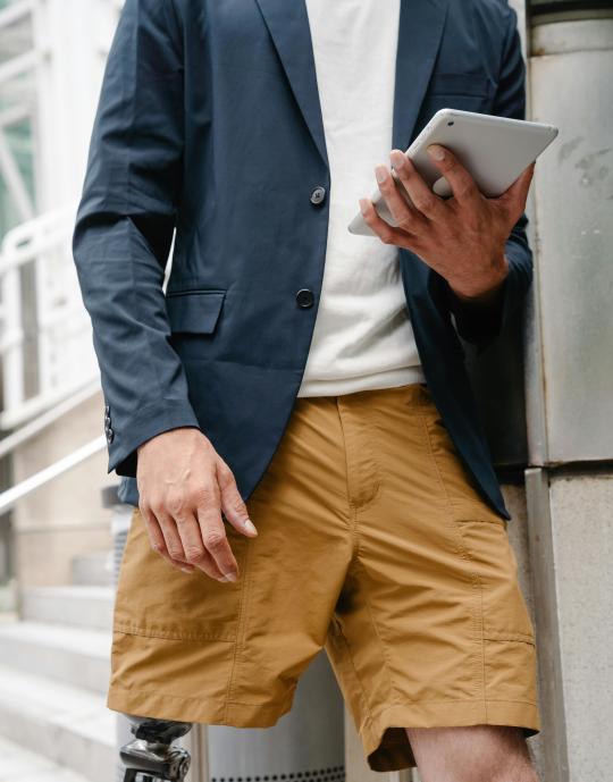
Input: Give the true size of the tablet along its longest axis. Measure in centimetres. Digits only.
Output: 21
